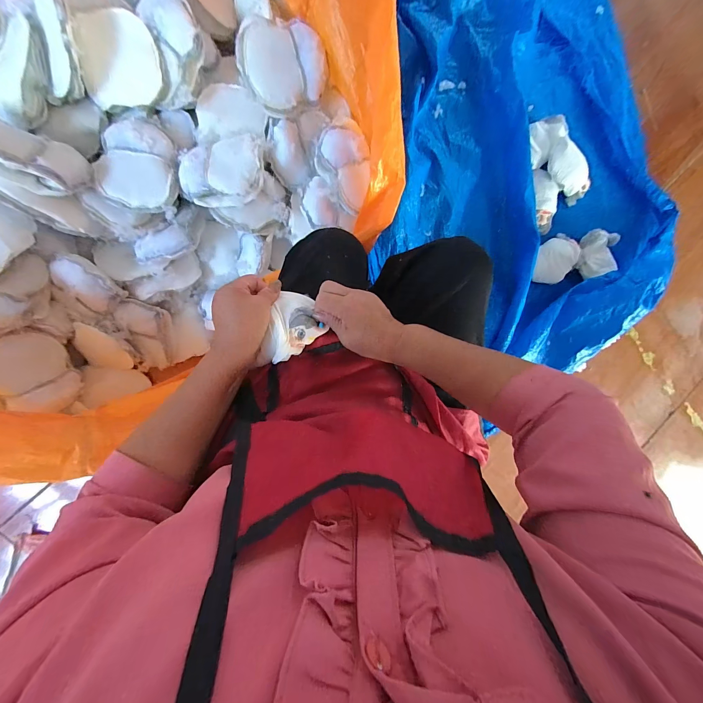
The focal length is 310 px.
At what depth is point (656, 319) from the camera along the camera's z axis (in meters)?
0.994

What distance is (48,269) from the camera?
590 mm

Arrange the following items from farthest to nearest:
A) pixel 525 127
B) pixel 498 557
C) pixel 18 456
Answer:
pixel 525 127
pixel 18 456
pixel 498 557

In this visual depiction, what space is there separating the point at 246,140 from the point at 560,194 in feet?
2.870

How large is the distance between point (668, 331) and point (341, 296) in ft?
4.083

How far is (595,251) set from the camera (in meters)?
0.909

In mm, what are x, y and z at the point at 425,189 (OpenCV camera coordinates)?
(204, -448, 843)

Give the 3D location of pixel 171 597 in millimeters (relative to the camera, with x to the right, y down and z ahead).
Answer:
(-98, 134, 167)

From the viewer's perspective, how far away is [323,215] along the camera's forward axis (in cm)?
65.7

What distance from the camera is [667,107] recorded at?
3.154ft

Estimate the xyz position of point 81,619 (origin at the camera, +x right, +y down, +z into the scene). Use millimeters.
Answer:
(-140, 139, 159)

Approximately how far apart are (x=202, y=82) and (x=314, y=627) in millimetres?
905

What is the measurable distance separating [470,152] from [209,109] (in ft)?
2.244

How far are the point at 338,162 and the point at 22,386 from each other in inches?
29.73

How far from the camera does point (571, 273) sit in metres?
0.908

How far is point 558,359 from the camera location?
2.991 ft

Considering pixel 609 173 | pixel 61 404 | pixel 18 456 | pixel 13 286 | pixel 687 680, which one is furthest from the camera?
pixel 609 173

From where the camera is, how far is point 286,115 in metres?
0.634

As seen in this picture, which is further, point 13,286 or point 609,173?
point 609,173

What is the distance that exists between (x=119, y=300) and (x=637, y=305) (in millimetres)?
1253

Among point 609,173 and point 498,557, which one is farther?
point 609,173

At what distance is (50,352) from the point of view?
604 mm
